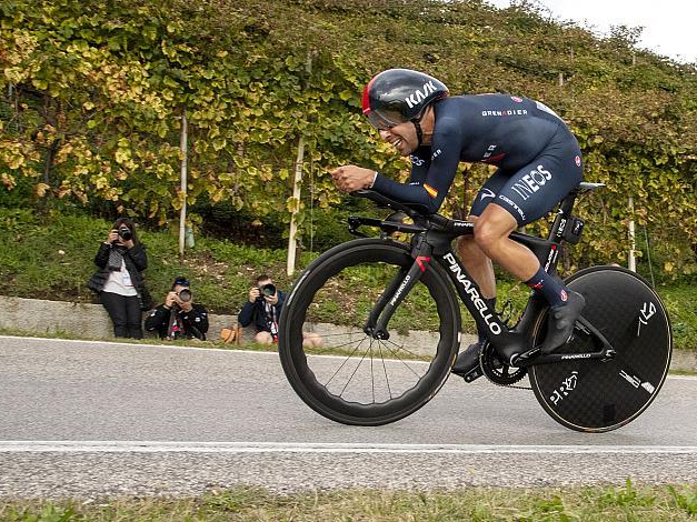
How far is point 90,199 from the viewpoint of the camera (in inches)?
459

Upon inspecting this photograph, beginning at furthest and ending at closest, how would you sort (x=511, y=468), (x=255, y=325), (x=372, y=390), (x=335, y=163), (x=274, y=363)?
(x=335, y=163)
(x=255, y=325)
(x=274, y=363)
(x=372, y=390)
(x=511, y=468)

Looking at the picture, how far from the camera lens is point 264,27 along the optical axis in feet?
34.6

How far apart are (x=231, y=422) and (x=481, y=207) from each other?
168 cm

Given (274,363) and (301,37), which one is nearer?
(274,363)

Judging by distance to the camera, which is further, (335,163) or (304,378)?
(335,163)

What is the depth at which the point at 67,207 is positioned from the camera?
11.3 meters

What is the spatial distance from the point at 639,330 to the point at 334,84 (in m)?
6.64

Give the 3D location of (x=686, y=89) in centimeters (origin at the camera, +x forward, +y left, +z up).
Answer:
(2329, -869, 441)

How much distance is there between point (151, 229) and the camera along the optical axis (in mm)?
11484

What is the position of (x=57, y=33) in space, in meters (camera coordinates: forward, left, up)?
(9.87, 3.16, 2.47)

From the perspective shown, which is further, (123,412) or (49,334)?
(49,334)

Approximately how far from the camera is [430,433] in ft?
14.9

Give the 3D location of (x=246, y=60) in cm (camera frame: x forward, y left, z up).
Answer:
(1051, 118, 232)

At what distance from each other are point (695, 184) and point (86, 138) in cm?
809

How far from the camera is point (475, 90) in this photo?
11.8 metres

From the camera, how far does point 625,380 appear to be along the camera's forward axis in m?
4.92

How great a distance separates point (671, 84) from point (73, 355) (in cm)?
2075

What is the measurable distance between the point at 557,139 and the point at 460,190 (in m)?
6.69

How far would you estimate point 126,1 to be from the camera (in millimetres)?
10047

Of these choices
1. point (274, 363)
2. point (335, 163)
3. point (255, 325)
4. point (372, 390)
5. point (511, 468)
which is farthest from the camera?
point (335, 163)

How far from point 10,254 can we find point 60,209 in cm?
162

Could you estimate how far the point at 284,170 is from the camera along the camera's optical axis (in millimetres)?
10755
